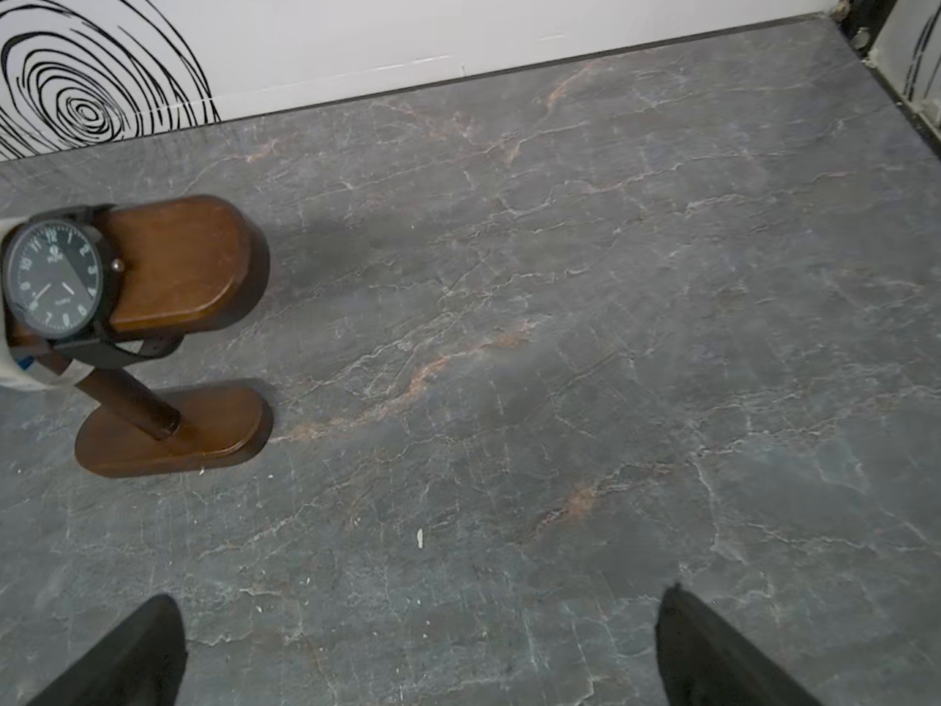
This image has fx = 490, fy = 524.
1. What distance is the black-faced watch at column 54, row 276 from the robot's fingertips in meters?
Approximately 0.166m.
